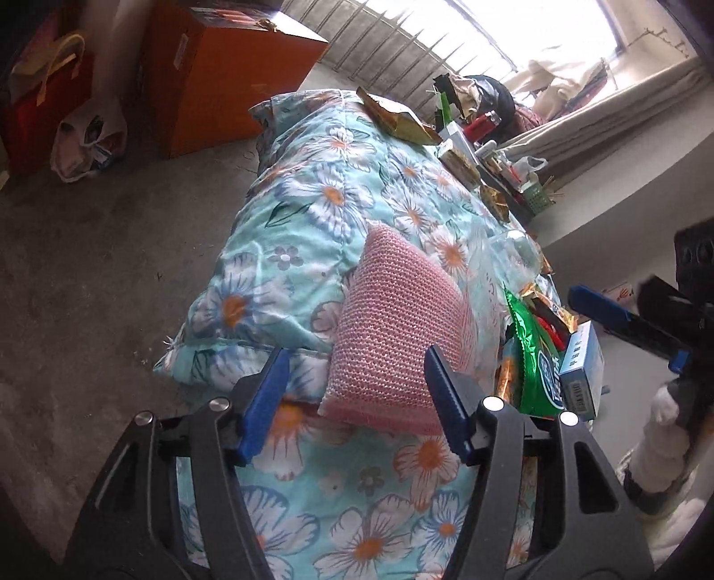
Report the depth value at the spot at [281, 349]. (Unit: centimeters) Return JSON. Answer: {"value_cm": 11.3}
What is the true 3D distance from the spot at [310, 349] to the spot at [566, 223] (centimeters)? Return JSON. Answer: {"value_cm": 157.5}
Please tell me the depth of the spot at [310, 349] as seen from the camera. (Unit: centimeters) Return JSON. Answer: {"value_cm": 12.9}
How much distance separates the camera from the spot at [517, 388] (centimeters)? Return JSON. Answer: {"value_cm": 18.3}
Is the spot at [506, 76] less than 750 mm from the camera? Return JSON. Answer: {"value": false}
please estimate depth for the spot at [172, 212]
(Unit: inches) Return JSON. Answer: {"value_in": 21.6}
